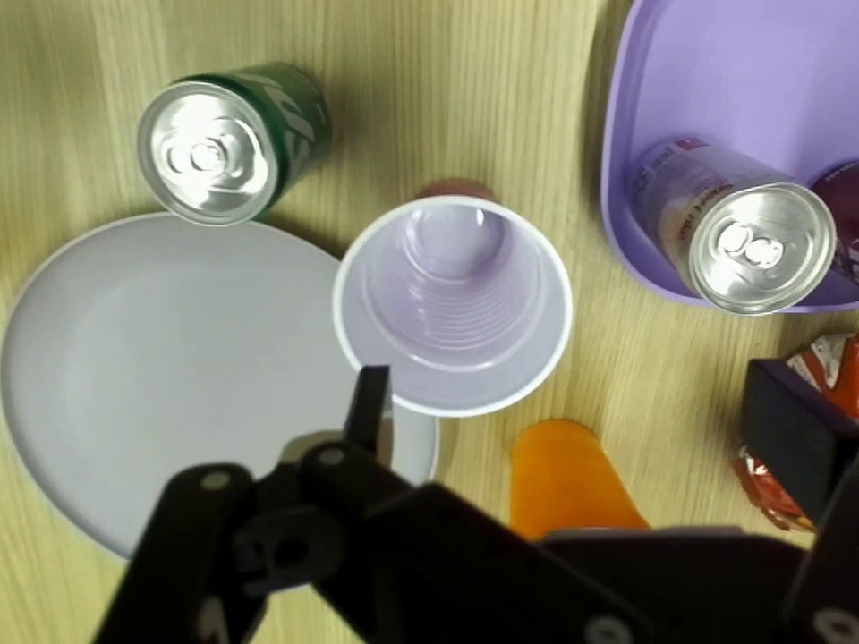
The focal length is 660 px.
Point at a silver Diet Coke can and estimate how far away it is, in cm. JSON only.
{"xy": [735, 222], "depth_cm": 25.0}
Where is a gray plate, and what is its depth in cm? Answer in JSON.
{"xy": [174, 368], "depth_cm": 40.0}
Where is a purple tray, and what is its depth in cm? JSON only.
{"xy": [819, 83], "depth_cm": 32.7}
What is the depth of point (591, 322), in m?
0.384
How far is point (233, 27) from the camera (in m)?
0.327
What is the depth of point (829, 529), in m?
0.089
